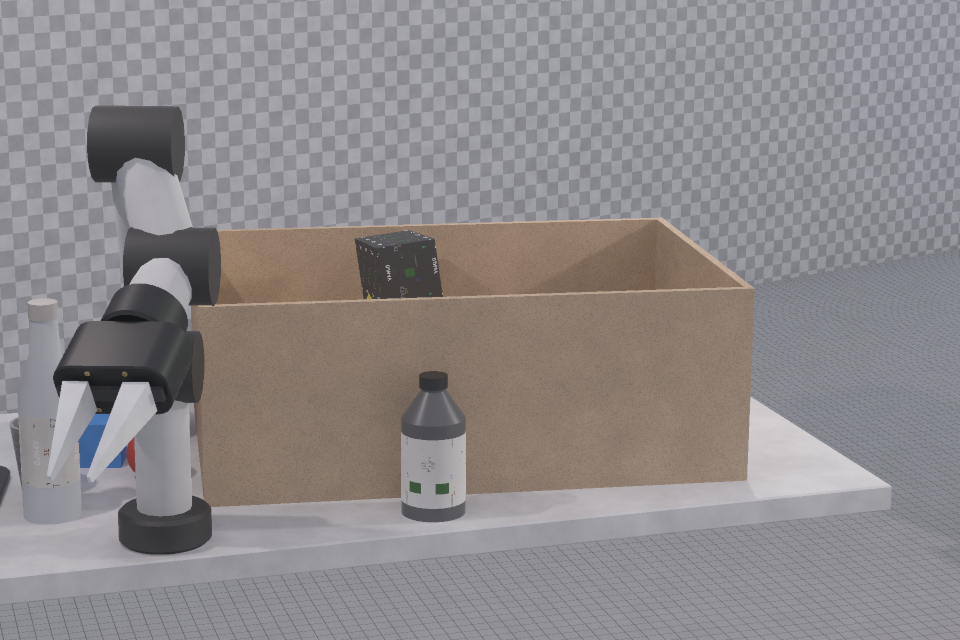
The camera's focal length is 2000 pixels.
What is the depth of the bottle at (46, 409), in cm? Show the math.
Physical size ≈ 23.5 cm
Endpoints: (41, 299), (53, 523)
Size in pixels = √((53 - 41)² + (523 - 299)²) = 224 px
Depth = focal length × physical size / size in pixels = 2000 × 23.5 / 224 = 209.8 cm
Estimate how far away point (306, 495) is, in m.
2.154
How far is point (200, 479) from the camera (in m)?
2.228
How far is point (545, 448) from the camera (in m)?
2.186
